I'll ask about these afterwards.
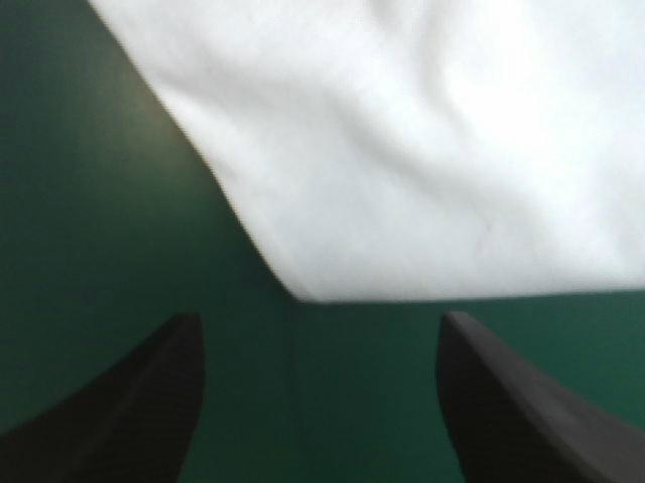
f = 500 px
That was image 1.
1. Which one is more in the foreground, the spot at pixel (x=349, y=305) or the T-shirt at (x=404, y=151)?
the T-shirt at (x=404, y=151)
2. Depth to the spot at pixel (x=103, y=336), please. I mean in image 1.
6.7 in
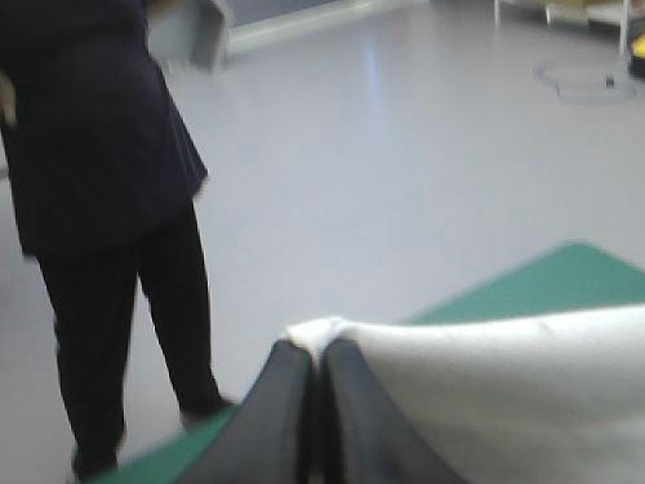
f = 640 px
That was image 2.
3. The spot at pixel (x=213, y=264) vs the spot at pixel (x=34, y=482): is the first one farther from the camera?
yes
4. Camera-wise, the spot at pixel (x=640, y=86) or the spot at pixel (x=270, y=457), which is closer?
the spot at pixel (x=270, y=457)
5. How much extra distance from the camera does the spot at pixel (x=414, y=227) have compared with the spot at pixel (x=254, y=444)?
99.0 in
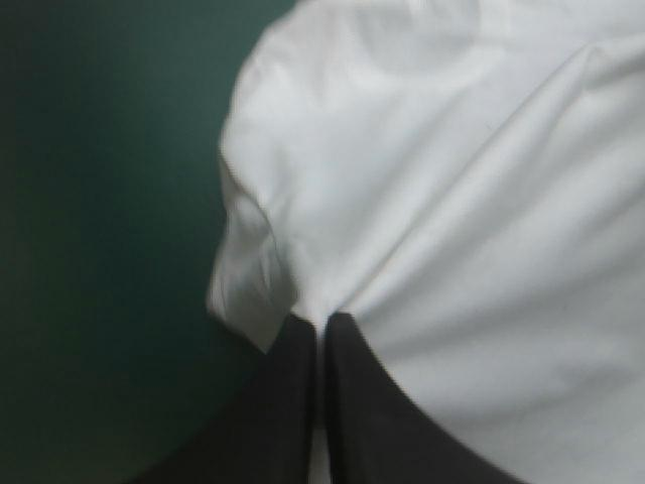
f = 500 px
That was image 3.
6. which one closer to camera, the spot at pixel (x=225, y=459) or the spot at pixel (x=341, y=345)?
the spot at pixel (x=225, y=459)
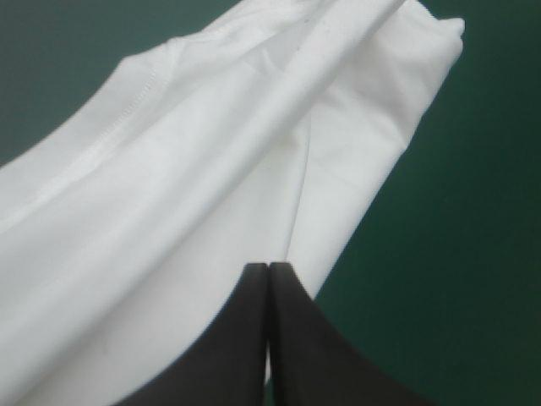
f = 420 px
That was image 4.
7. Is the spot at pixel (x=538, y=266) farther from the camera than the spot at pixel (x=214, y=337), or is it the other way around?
the spot at pixel (x=538, y=266)
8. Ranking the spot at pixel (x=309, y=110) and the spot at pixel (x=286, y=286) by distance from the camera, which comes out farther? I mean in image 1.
the spot at pixel (x=286, y=286)
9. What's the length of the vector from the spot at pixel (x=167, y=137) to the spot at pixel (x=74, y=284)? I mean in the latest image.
3.3 in
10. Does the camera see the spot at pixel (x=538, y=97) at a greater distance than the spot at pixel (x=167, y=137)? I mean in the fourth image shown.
yes
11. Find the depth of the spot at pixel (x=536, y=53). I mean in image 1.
4.9 in
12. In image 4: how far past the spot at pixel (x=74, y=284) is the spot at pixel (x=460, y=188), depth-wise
5.3 in
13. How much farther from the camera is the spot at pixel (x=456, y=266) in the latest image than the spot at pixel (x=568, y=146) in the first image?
6.5 in
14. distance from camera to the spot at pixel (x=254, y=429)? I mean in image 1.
7.0 in
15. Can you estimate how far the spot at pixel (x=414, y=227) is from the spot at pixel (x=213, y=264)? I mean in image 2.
32.7 in
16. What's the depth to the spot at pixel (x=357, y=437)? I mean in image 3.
2.7 in
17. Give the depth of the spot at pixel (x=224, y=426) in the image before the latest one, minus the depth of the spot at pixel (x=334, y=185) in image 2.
-116.0 in
